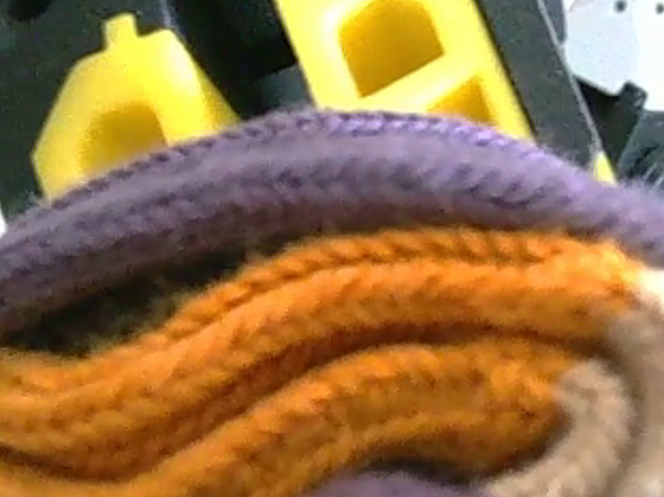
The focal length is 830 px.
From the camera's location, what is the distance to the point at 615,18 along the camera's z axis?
36.7 cm

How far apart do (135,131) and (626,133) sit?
1.055ft

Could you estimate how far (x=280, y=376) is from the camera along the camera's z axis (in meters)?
0.06

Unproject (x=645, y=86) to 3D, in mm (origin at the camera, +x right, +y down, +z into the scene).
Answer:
(141, -73, 366)

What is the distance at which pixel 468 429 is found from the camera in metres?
0.06

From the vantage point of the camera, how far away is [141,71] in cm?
9.1

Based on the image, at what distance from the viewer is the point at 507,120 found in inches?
3.29

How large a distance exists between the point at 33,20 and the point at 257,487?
0.226 ft

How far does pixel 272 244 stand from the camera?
0.06 metres

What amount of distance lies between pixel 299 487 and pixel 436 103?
4.2 centimetres

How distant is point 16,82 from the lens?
96 mm

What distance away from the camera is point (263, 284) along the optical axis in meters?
0.06

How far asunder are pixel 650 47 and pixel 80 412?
1.164 ft

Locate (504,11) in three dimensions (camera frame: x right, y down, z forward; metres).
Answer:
(0.018, -0.024, 0.084)

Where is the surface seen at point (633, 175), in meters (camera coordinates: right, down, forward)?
(0.142, -0.034, 0.385)

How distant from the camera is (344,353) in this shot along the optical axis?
61mm
